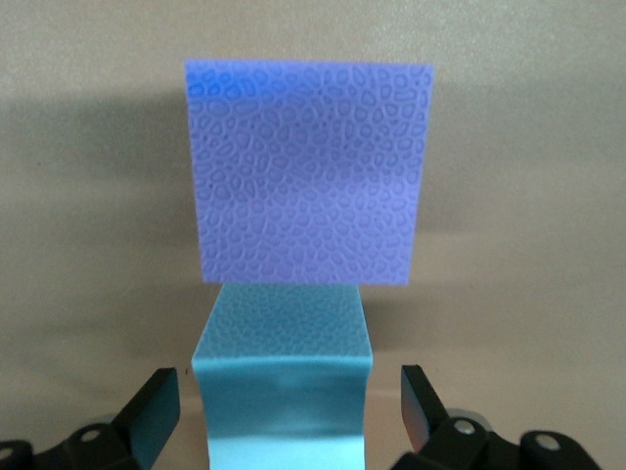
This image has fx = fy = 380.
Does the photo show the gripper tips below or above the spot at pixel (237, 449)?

above

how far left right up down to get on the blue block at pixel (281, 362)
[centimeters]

left 0.0 / up 2.7

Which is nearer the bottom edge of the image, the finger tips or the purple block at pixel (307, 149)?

the finger tips

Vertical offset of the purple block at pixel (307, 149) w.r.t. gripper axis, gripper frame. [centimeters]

up 8.9

